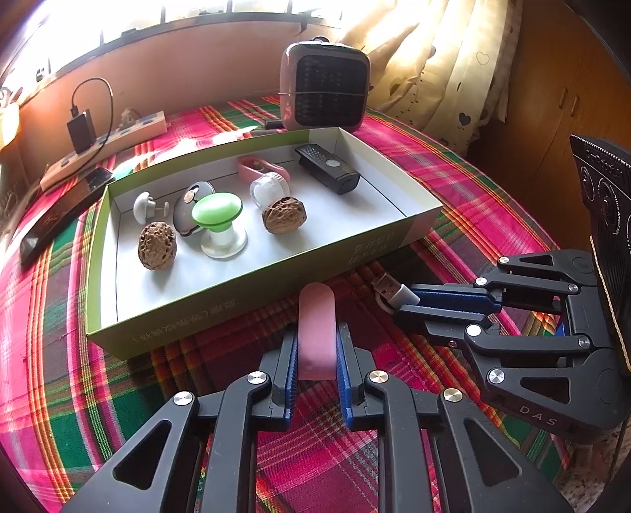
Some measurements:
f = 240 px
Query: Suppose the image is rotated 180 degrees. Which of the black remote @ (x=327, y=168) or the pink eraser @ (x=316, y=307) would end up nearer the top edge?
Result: the pink eraser
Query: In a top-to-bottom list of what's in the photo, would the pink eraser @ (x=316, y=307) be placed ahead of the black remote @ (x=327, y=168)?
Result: no
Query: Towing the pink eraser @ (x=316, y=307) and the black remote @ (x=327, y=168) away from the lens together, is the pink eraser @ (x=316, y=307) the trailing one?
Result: yes
